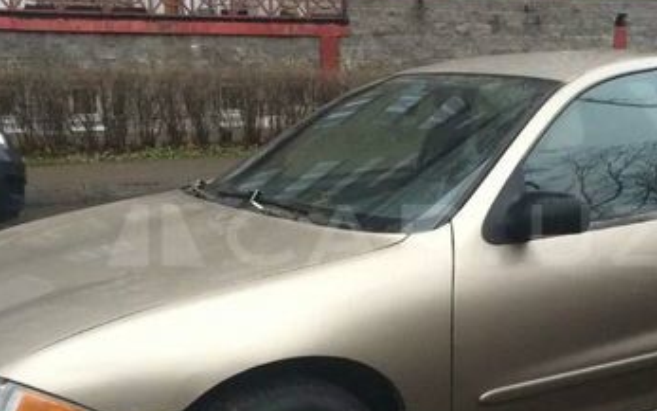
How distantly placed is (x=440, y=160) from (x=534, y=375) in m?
0.78

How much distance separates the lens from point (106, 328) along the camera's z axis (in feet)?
8.53

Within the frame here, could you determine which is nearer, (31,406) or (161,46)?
(31,406)

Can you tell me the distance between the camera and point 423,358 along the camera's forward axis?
2932 millimetres

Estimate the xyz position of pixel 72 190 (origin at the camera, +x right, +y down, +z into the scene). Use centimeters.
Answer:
(-255, -15, 1037)

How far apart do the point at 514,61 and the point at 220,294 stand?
181 centimetres

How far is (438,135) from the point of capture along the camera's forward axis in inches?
139

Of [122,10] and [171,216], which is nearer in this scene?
[171,216]

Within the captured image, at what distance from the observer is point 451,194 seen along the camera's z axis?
3188 millimetres

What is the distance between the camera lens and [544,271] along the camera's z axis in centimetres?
315

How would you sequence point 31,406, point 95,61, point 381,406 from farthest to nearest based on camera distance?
1. point 95,61
2. point 381,406
3. point 31,406

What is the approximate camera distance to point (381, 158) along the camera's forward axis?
11.8ft

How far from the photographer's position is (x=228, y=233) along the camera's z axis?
3277 millimetres

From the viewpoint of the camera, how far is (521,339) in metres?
3.11

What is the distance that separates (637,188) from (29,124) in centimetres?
961

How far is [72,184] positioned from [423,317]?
8256 millimetres

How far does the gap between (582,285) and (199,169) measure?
8.78m

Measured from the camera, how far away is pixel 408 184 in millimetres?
3339

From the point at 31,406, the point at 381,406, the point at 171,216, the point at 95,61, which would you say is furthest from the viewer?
the point at 95,61

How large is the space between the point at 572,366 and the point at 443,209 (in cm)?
67

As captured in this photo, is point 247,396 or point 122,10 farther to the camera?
point 122,10

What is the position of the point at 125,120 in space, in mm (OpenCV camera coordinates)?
(-2394, -1007, 12297)

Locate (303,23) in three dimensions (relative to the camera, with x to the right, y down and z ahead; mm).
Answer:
(-418, -3150, 17857)
